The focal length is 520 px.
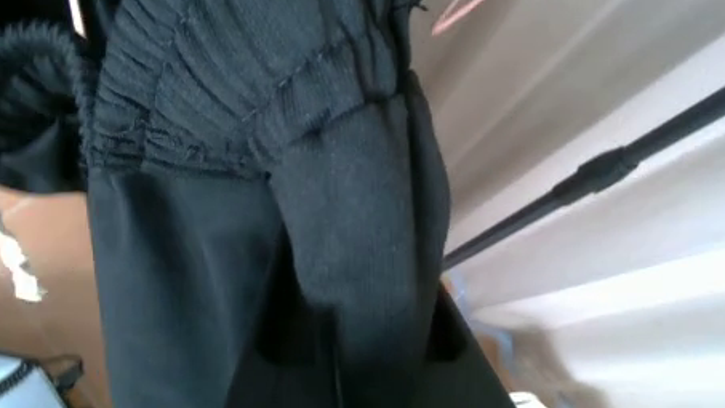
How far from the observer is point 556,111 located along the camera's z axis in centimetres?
84.6

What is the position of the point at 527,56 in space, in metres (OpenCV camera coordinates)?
(0.250, -0.226, 0.834)

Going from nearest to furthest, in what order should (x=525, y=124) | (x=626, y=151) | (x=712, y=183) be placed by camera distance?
(x=626, y=151) → (x=712, y=183) → (x=525, y=124)

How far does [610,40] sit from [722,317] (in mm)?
451

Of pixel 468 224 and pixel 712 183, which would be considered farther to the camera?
pixel 468 224

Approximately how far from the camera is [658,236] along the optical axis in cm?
84.0

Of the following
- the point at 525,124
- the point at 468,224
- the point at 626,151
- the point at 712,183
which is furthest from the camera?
the point at 468,224

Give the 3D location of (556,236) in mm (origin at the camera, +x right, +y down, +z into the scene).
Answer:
(370, 63, 1045)

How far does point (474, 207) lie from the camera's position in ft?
3.577

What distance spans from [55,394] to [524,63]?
92.4 cm

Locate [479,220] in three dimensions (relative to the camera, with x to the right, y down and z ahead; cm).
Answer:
(23.5, 3.4, 109.4)

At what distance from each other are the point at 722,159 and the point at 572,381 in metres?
0.670

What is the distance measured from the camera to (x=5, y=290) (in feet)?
3.311

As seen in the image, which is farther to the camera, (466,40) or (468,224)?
(468,224)

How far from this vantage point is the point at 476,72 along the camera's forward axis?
36.03 inches

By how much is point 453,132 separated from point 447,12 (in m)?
0.247

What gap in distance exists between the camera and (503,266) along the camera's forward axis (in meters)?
1.208

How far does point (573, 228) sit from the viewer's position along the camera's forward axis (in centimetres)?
99.7

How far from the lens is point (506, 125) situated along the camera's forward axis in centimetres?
97.0

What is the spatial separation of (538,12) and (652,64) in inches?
6.63

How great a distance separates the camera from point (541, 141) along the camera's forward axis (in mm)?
883

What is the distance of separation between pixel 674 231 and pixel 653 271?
0.297 ft

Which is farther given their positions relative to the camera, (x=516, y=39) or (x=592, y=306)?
(x=592, y=306)
